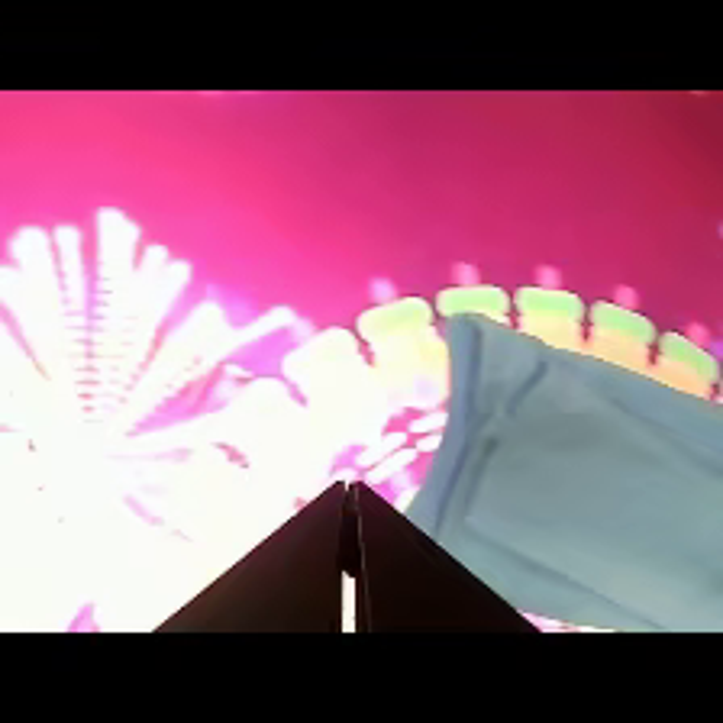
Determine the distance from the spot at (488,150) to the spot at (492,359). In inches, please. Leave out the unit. 6.3
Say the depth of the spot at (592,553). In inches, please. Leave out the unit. 22.1
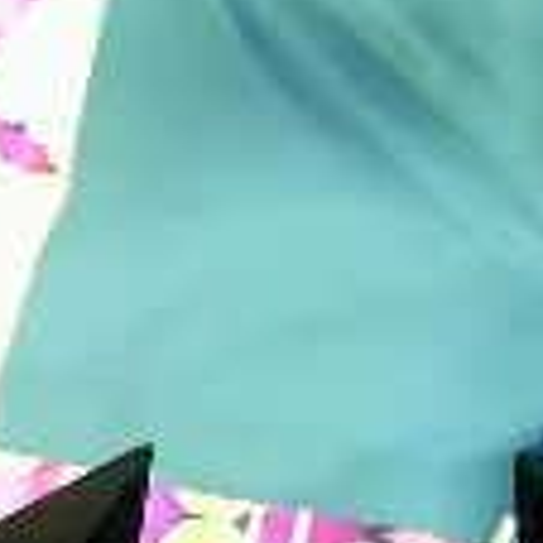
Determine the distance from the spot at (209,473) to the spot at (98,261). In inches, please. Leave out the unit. 3.4
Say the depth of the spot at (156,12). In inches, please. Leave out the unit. 14.0
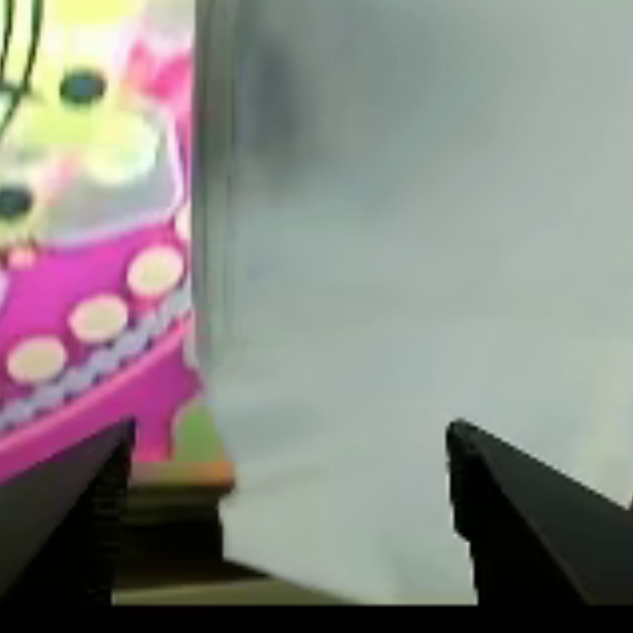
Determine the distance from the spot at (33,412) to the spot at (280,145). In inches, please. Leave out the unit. 4.1
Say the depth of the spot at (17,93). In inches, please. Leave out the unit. 8.4
